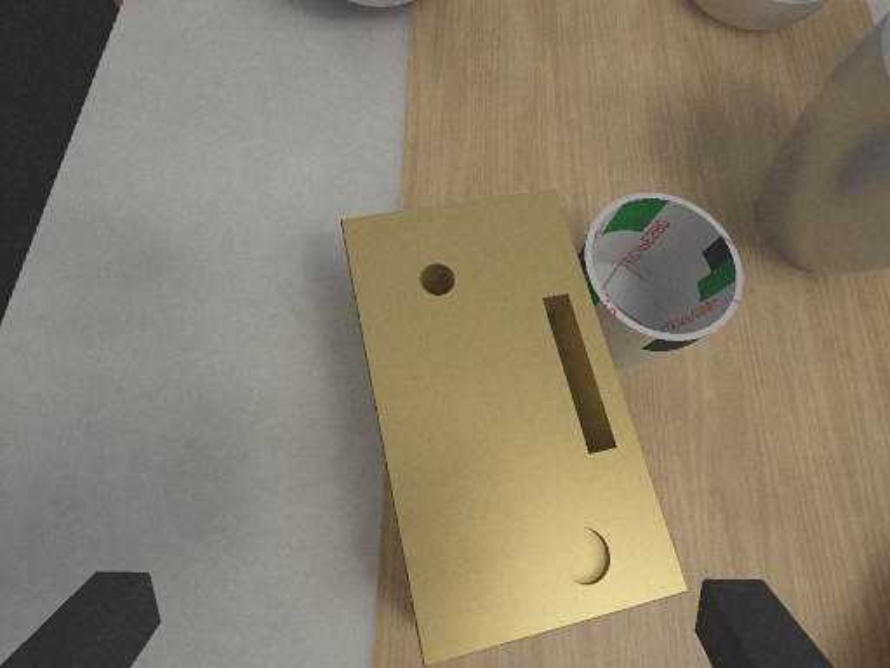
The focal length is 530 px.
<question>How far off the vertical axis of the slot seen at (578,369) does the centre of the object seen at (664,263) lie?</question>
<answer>0.055 m.</answer>
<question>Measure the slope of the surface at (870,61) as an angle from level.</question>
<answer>89°.</answer>
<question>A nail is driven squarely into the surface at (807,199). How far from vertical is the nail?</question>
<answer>80°.</answer>
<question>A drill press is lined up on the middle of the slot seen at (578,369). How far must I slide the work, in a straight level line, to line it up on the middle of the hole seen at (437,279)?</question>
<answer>0.056 m.</answer>
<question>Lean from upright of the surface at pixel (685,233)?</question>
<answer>1°.</answer>
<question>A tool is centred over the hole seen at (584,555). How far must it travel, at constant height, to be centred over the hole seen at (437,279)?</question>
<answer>0.098 m.</answer>
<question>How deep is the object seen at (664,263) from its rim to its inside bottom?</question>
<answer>0.049 m.</answer>
